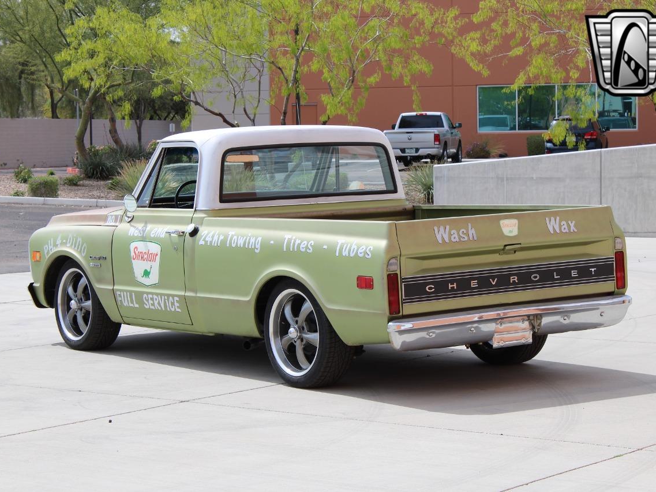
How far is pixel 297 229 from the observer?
7284 mm

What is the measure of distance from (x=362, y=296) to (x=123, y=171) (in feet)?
82.3

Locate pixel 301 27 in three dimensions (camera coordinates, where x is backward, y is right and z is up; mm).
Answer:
(-25623, -623, 5122)

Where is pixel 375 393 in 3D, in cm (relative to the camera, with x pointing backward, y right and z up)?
(-725, 31, -98)

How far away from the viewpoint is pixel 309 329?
7.31 metres

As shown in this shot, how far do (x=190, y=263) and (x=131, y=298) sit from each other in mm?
770

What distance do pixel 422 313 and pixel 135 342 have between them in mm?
3698

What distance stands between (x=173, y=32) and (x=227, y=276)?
21611 mm

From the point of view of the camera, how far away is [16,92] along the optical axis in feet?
177

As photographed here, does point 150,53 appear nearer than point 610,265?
No

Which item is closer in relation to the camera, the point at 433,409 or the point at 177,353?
the point at 433,409

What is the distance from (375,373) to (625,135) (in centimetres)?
3645

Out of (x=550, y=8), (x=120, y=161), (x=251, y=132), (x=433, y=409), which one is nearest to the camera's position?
(x=433, y=409)

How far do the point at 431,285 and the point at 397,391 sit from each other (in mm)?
903

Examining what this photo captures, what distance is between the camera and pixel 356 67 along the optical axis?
2641cm

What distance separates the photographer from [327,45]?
25.3 meters

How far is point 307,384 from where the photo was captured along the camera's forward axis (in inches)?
286

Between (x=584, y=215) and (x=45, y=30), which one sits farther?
(x=45, y=30)

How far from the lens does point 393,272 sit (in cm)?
664

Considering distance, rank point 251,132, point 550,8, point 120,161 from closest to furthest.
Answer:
point 251,132
point 550,8
point 120,161

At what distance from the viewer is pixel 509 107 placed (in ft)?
142

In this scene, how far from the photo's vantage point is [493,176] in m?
20.5

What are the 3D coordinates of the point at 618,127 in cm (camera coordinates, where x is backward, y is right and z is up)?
(-4233, 1127, 461)
